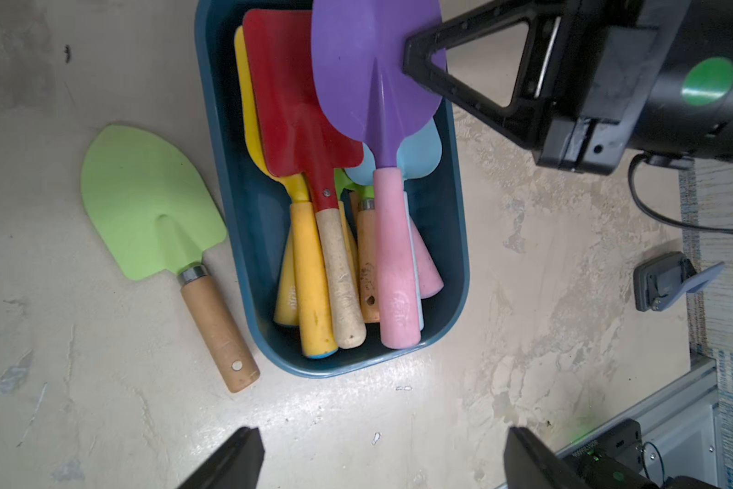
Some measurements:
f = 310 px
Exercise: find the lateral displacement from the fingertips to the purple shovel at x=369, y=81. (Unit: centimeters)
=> 0.9 cm to the left.
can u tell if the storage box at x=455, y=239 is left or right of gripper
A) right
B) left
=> A)
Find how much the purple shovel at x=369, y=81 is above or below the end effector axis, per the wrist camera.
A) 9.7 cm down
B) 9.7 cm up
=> B)
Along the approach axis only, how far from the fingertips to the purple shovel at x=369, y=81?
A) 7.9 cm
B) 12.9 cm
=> B)
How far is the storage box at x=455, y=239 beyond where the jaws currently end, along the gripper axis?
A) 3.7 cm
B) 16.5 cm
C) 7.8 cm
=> B)
